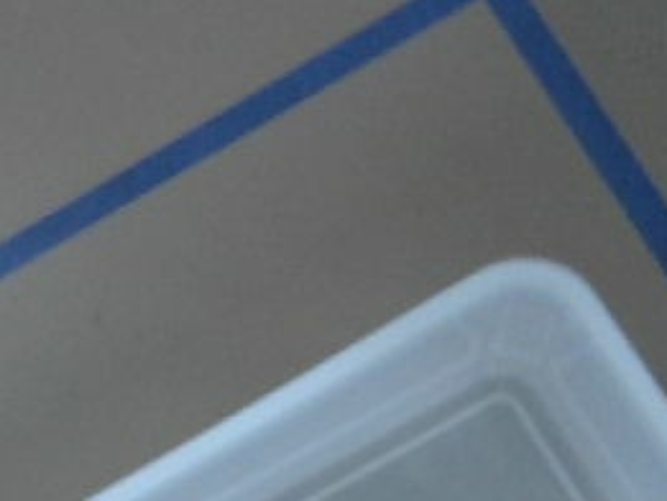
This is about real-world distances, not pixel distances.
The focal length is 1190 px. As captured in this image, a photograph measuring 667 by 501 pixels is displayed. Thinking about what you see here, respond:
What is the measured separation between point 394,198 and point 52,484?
11.3 centimetres

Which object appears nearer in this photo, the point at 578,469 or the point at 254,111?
the point at 578,469

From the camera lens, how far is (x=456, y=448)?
289mm

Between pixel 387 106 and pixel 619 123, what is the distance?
5.5 centimetres

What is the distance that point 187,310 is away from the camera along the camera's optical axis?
11.87 inches

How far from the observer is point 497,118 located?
11.89 inches

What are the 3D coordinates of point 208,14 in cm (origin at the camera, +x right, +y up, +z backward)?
(-3.3, 6.1, -31.3)

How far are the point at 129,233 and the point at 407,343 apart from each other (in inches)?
3.02

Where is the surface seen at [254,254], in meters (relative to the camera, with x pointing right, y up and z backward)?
(-0.020, -0.001, -0.302)

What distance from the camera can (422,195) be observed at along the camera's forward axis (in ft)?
0.987

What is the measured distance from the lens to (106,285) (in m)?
0.304

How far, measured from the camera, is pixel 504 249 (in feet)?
0.974

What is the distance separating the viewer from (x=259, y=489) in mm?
292

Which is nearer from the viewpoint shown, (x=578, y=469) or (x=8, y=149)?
(x=578, y=469)

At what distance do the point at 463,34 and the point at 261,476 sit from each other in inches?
4.72

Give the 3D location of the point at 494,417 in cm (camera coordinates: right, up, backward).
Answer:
(3.8, -4.0, -29.0)

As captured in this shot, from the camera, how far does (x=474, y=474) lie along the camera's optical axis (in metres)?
0.288

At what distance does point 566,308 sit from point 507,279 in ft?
0.049

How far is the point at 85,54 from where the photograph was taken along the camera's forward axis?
31.4 cm

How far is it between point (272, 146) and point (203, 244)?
0.099 ft
